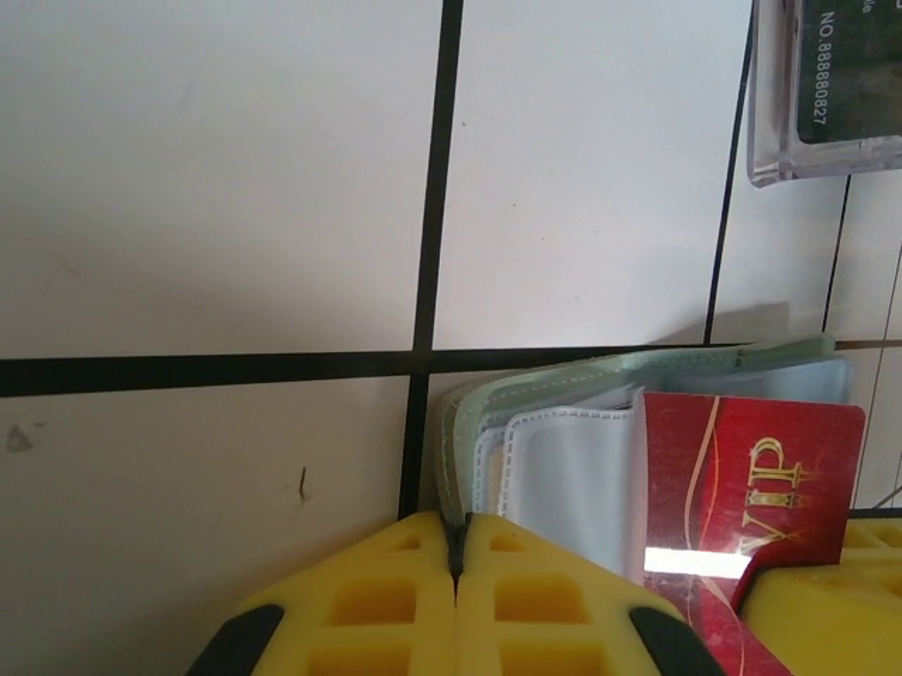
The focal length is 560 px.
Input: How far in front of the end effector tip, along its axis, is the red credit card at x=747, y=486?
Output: Close to 0.029 m.
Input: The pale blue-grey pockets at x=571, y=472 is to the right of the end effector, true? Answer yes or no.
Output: Yes.
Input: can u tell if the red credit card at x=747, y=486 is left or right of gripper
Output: I'd say right.
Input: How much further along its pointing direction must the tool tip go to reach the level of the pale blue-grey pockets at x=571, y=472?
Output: 0.018 m ahead.
